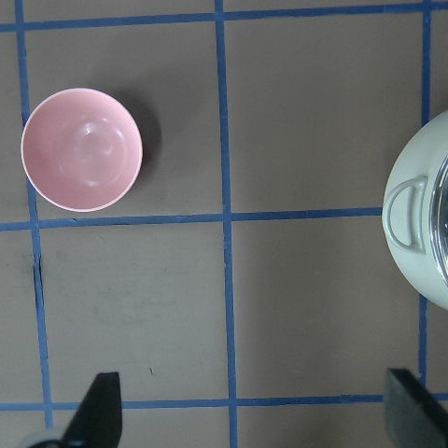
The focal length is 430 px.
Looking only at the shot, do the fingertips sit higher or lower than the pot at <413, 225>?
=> lower
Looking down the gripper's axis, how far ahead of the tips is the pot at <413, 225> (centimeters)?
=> 25.7 cm
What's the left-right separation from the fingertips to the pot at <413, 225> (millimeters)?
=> right 177 mm
